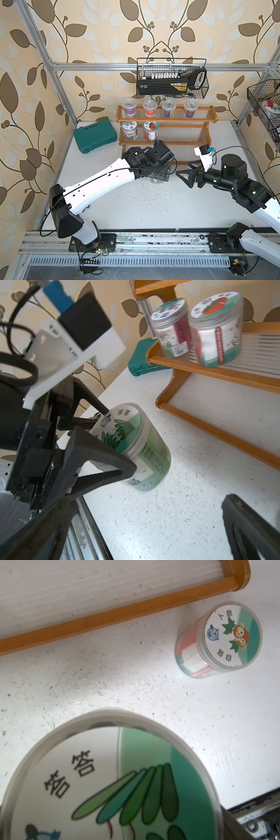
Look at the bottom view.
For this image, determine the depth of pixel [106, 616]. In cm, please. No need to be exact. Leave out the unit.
29
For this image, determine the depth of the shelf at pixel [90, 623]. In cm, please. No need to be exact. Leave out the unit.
29
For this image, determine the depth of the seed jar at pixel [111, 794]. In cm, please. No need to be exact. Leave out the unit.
7
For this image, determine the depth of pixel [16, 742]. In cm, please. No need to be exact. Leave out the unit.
28
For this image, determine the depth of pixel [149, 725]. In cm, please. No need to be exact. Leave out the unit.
8
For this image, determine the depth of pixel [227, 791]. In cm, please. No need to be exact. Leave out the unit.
36
